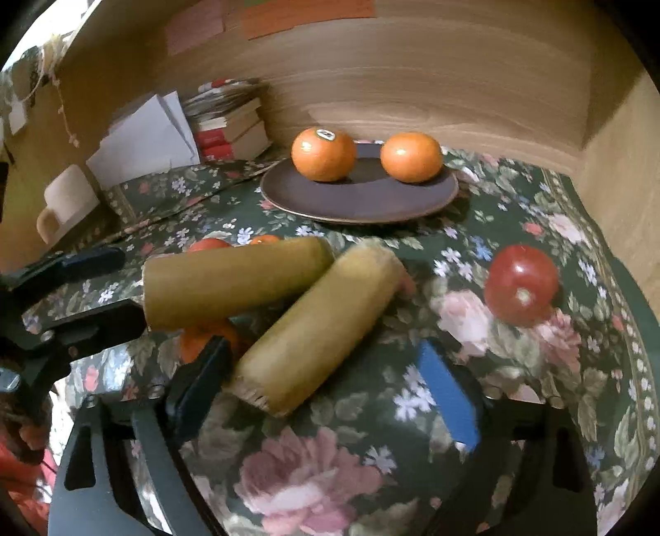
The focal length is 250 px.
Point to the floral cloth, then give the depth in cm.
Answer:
(314, 487), 8.2 cm

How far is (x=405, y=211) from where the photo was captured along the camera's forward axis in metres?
0.201

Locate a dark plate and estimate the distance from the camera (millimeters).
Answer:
(371, 202), 223 millimeters

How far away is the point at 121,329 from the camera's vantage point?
0.273 ft

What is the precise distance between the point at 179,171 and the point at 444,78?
386mm

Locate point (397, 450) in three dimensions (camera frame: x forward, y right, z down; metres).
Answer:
(0.091, 0.033, 0.080)

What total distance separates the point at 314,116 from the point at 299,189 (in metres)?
0.187

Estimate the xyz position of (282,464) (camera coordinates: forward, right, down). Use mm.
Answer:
(92, -19, 88)

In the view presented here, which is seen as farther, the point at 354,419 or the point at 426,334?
the point at 426,334

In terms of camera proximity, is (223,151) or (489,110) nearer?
(489,110)

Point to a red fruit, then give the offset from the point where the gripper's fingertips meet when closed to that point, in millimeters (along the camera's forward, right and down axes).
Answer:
(521, 284), offset (-23, 105, -31)

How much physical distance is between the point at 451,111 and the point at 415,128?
61mm

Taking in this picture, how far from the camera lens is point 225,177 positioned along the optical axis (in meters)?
0.291

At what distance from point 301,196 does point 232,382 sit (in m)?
0.186

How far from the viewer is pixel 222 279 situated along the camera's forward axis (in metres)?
0.114

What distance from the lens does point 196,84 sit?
1.096ft

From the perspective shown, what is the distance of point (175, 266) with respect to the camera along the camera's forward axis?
105 mm

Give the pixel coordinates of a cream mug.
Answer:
(68,202)

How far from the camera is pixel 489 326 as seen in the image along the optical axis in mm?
130

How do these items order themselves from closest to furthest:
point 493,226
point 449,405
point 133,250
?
point 449,405
point 493,226
point 133,250

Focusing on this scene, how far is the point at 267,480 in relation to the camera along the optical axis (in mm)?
85
